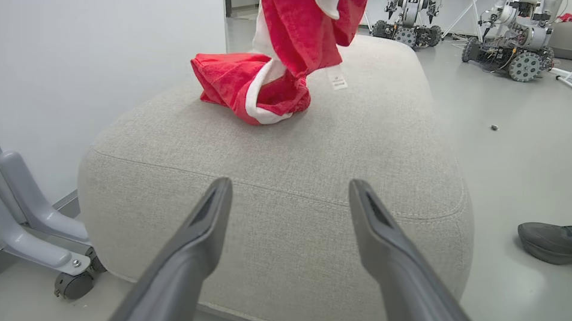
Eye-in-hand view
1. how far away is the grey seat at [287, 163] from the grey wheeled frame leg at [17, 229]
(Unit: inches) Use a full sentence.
The 3D distance between the grey wheeled frame leg at [17, 229] and the grey seat at [287, 163] comes to 23.3 inches.
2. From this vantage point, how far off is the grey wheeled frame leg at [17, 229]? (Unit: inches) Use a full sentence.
From where the picture was taken, the grey wheeled frame leg at [17, 229] is about 22.0 inches away.
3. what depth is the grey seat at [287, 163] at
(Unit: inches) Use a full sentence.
From the viewpoint of this photo, the grey seat at [287, 163] is 13.9 inches away.
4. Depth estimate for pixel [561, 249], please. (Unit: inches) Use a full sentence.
Seen from the camera, pixel [561, 249] lies at a depth of 26.3 inches.
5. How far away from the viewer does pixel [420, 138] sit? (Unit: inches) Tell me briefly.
Pixel [420, 138] lies at roughly 16.3 inches from the camera.
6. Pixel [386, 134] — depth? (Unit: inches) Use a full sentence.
In this image, the depth of pixel [386, 134] is roughly 16.0 inches.
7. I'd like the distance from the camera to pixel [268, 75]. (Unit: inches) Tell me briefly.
From the lens, pixel [268, 75] is about 14.1 inches away.
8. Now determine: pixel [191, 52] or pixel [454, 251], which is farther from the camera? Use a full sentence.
When pixel [191, 52] and pixel [454, 251] are compared by camera distance, the farther is pixel [191, 52].
